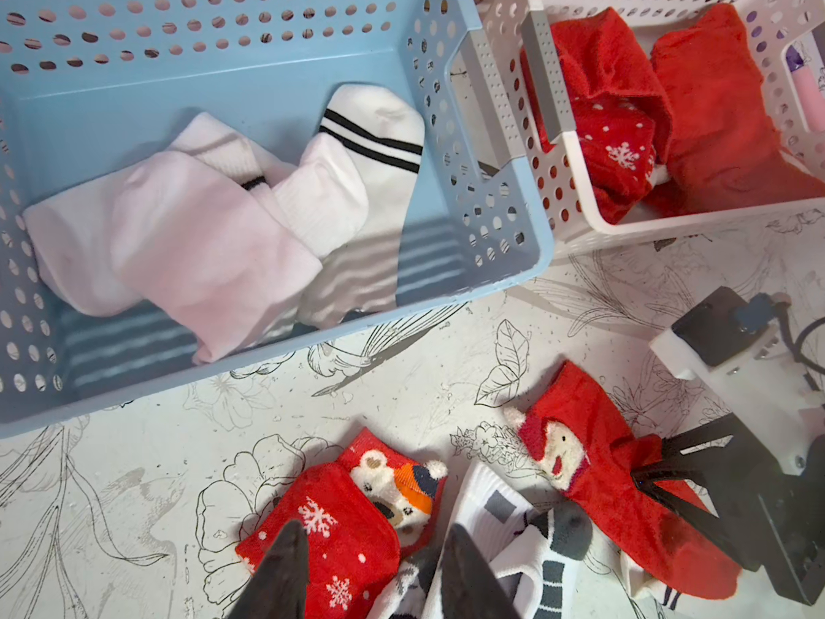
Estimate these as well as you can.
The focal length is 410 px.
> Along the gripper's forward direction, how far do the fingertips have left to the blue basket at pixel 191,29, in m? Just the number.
0.245
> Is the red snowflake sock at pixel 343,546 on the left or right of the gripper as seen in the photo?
left
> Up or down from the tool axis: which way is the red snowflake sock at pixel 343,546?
down
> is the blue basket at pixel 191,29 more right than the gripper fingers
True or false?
False.
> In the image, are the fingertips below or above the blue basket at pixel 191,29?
Below.
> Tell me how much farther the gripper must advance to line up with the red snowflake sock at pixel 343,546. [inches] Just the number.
3.8
